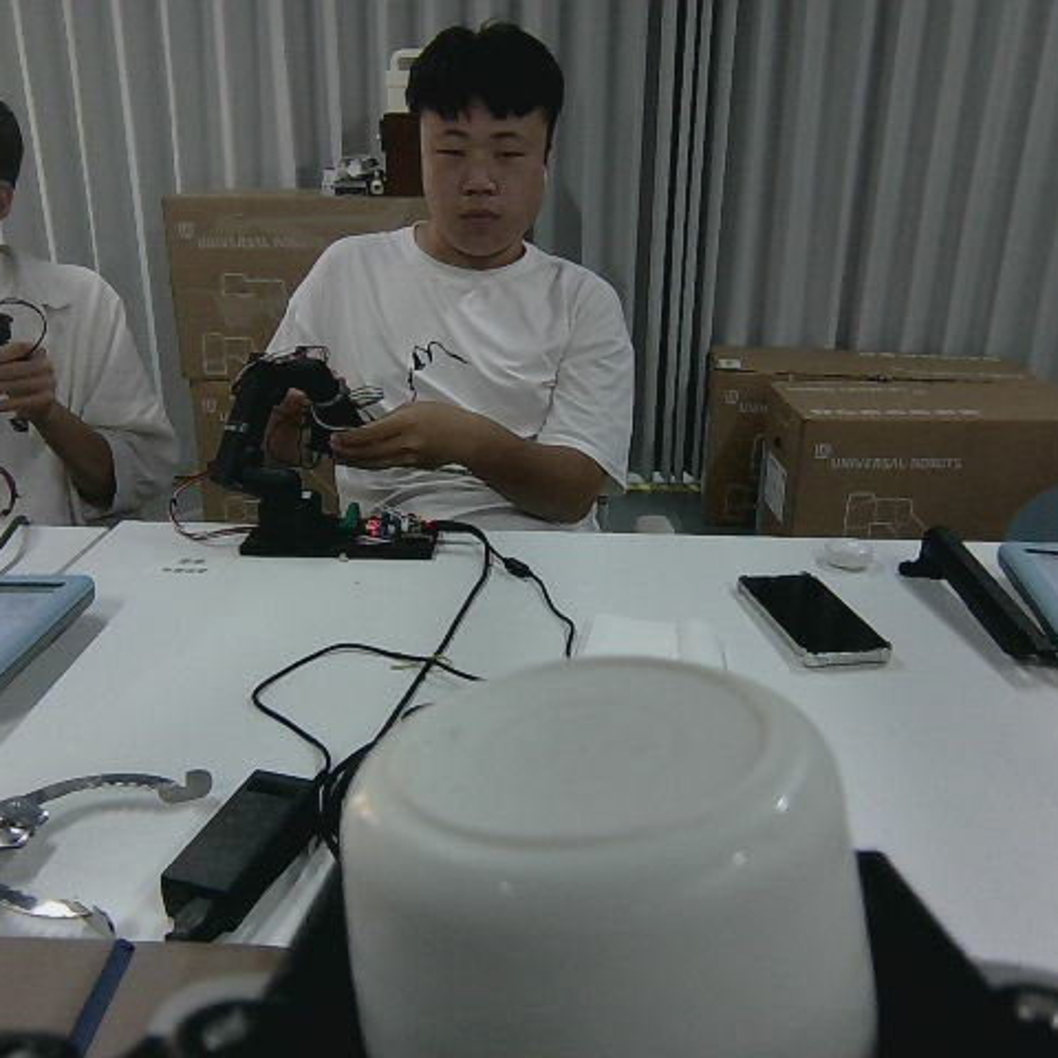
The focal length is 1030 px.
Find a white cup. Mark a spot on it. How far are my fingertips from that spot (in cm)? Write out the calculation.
Where the fingertips would meet: pixel (604, 898), depth ≈ 16.0 cm
White cup: pixel (600, 865), depth ≈ 10.0 cm
Forward = object depth - fingertip depth = 10.0 - 16.0 = -6.0 cm
Right of the fingertips ≈ -0.5 cm
Down from the fingertips ≈ -2.5 cm
Total distance = √(forward² + right² + down²) = √((-6.0)² + (-0.5)² + (-2.5)²) = 6.5 cm
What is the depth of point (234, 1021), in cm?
10.5
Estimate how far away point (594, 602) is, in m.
0.95
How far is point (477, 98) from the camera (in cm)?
123.9
